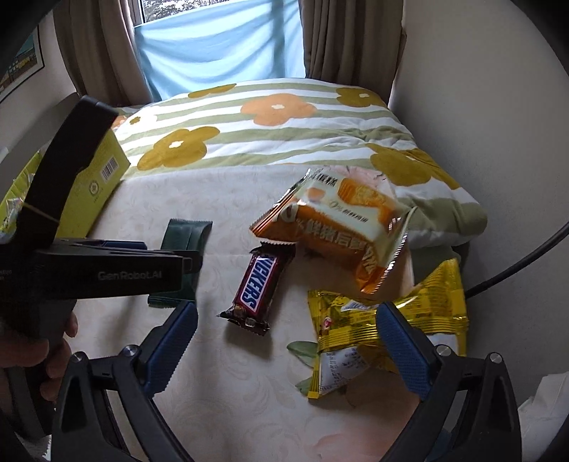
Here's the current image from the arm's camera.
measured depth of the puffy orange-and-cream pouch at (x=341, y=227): 157 mm.
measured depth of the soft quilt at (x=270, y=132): 654 mm.
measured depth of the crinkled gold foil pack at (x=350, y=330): 124 mm.
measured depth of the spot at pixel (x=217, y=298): 182 mm.
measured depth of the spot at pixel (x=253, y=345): 161 mm.
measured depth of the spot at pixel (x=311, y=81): 889 mm.
